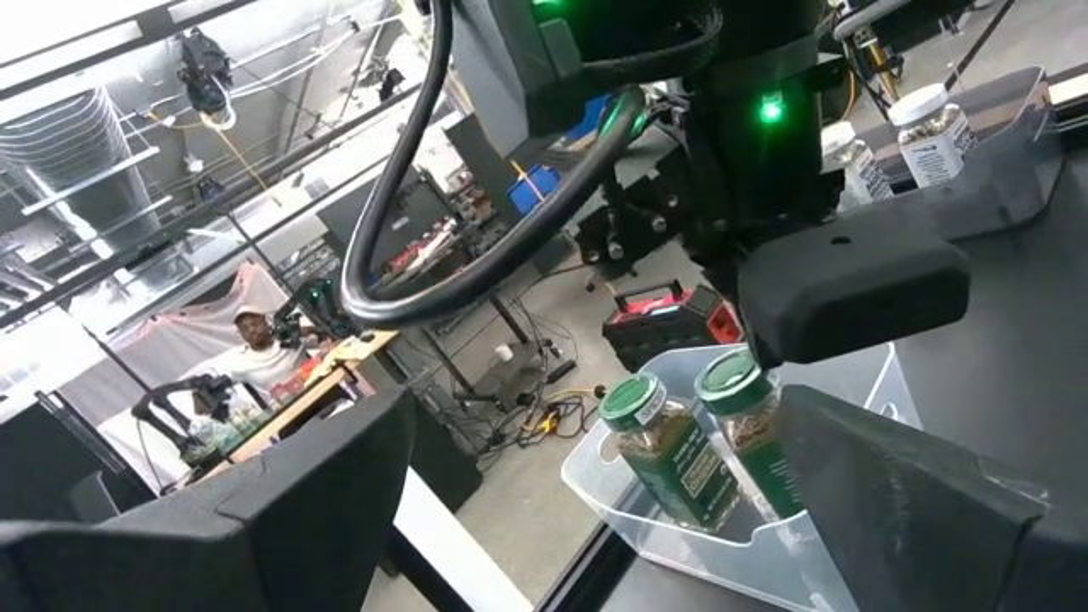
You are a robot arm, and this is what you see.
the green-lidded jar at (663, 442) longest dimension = 113 mm.
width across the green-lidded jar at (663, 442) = 51 mm.
